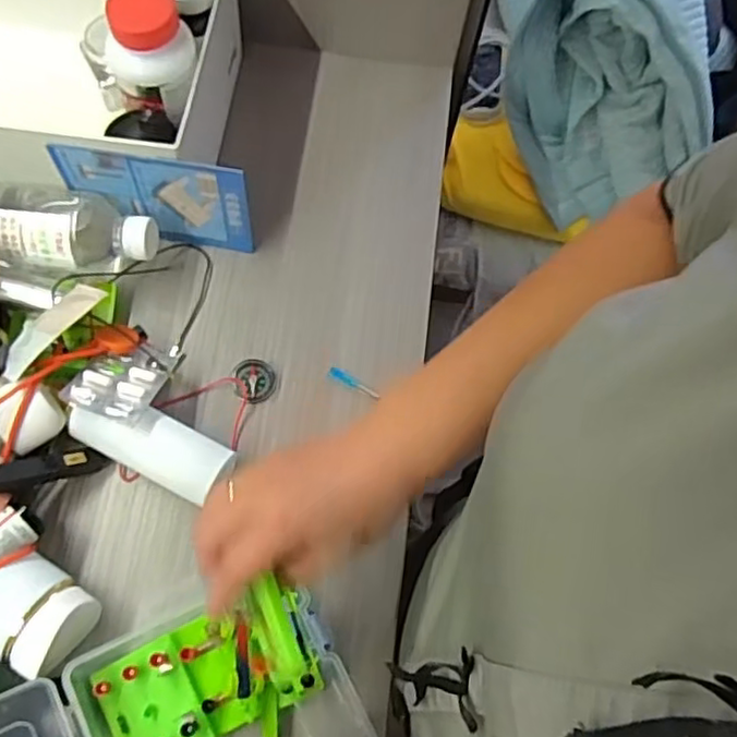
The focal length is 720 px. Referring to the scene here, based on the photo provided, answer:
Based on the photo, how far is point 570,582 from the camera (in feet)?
0.80

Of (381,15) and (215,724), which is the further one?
(381,15)

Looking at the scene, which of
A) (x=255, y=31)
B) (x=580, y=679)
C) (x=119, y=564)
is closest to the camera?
(x=580, y=679)

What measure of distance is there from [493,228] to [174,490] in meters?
0.58

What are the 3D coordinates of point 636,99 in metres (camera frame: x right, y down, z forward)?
(0.297, -0.299, 0.840)

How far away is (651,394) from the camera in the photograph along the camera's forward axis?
0.23m

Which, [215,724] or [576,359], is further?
[215,724]

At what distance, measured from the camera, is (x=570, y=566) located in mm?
245

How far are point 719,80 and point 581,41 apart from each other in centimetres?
26.9

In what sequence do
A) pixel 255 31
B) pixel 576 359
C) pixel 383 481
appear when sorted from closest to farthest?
pixel 576 359 → pixel 383 481 → pixel 255 31

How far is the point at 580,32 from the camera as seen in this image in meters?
0.82

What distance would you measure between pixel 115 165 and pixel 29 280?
0.11 m

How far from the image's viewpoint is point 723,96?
953mm

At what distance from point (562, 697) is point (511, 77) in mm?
744

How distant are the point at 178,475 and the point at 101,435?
6.1cm

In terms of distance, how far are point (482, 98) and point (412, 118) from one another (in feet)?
0.77

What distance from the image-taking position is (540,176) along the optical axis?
0.88m

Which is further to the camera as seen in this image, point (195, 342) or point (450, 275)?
point (450, 275)

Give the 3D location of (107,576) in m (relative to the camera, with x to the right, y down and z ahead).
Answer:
(-0.188, 0.149, 0.497)

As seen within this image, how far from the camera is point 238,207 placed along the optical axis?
1.766ft

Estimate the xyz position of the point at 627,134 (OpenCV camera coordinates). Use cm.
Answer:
(29.5, -26.7, 85.9)

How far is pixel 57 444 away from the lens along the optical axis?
0.49 metres

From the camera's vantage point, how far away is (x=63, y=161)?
0.51 m
